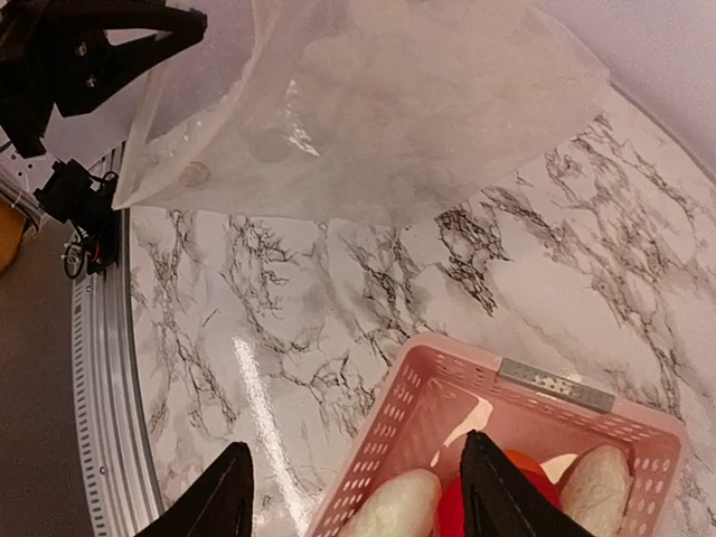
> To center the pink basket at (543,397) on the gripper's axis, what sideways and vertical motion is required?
13 cm right, 9 cm down
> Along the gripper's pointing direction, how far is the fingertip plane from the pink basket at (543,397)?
10 cm
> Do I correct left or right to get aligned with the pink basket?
Right
